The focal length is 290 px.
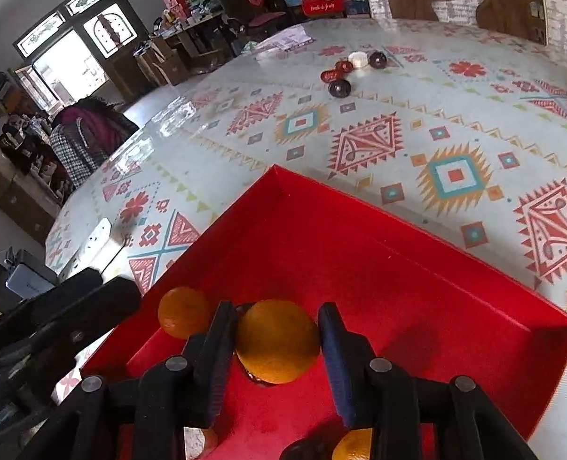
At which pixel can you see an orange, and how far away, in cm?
[276, 340], 10.0 cm

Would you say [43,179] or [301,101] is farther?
[43,179]

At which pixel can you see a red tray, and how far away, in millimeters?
(443, 285), 151 millimeters

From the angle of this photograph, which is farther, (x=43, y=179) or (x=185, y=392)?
(x=43, y=179)

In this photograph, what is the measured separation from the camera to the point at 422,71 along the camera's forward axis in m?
0.306

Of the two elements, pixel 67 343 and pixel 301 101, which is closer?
pixel 67 343

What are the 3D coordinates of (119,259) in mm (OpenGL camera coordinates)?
(-189, -34, -294)

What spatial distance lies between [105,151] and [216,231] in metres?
1.014

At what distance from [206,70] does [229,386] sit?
4131 mm

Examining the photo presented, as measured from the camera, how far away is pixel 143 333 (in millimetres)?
200

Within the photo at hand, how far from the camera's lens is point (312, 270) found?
0.635 ft

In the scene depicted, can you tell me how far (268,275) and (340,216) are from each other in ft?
0.217

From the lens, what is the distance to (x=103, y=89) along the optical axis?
364.3 centimetres

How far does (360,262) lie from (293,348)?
0.322 feet

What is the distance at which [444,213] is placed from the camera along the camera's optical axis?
0.602 feet

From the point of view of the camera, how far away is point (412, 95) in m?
0.280

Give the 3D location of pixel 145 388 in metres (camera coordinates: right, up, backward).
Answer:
(-0.037, -0.043, -0.062)

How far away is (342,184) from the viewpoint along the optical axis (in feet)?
0.772

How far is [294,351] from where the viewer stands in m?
0.100
